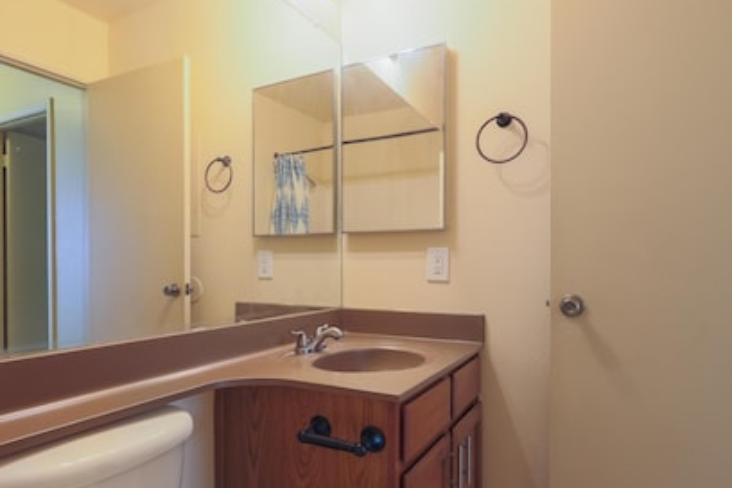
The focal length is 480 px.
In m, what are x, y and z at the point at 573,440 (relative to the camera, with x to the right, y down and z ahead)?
(0.61, 0.60, 1.50)

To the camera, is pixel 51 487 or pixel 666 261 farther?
pixel 666 261

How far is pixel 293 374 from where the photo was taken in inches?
47.8

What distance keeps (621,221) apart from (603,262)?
124 mm

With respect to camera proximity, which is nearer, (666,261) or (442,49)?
(666,261)

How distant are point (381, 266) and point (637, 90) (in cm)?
98

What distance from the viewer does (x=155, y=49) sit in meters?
1.48

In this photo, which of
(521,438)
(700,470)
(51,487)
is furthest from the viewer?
(521,438)

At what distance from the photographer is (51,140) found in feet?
3.99

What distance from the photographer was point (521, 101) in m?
1.78

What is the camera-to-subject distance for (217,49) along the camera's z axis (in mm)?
1753

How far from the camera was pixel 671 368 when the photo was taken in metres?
1.43

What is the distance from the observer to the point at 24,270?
3.43 feet

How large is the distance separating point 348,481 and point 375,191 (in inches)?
47.3

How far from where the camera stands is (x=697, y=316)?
4.64 feet

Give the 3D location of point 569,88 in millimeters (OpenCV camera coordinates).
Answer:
(586, -450, 1578)

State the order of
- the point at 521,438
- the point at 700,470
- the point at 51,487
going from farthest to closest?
the point at 521,438
the point at 700,470
the point at 51,487

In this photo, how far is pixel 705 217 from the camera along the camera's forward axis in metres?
1.43

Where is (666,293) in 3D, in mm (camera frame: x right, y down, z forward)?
(808, 145, 1443)

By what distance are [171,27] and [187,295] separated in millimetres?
858

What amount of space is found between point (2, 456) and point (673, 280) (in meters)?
1.61

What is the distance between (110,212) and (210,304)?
18.0 inches

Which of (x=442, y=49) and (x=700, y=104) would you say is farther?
(x=442, y=49)
